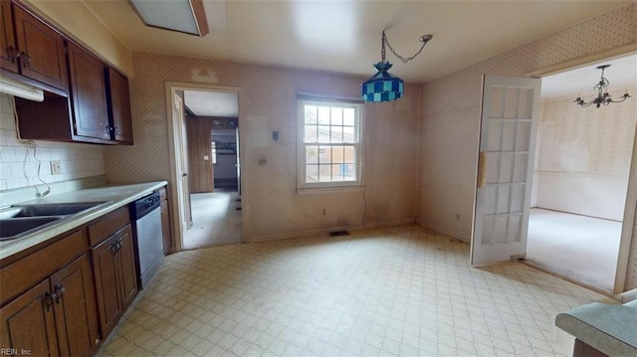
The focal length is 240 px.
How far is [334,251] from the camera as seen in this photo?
305 cm

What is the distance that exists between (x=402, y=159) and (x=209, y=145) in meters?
5.96

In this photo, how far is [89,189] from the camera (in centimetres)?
233

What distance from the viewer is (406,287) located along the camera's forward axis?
7.34 feet

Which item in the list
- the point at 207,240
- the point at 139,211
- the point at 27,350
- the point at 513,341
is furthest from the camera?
the point at 207,240

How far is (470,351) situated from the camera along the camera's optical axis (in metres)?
1.52

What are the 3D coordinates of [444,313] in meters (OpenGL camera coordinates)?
(0.98, -1.05, -1.88)

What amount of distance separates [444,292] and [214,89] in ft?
10.9

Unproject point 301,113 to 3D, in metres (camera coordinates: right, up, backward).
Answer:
(-0.25, 0.92, -3.44)

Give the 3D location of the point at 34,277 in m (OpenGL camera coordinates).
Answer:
(-1.21, -0.42, -1.03)

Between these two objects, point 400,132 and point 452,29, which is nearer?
point 452,29

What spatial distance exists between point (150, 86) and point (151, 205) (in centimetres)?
147

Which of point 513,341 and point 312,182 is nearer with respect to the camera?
point 513,341

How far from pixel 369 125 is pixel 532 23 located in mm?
2053

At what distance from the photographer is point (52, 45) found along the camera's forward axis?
160cm

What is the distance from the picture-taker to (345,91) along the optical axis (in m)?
3.60

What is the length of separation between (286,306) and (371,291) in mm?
769

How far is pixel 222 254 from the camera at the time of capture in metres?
2.97

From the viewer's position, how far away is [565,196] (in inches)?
195

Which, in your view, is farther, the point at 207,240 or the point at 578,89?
the point at 578,89

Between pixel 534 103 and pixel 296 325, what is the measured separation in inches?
125

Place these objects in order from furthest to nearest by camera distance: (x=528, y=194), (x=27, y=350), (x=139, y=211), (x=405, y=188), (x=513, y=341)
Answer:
(x=405, y=188) → (x=528, y=194) → (x=139, y=211) → (x=513, y=341) → (x=27, y=350)

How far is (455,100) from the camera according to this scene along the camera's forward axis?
342 centimetres
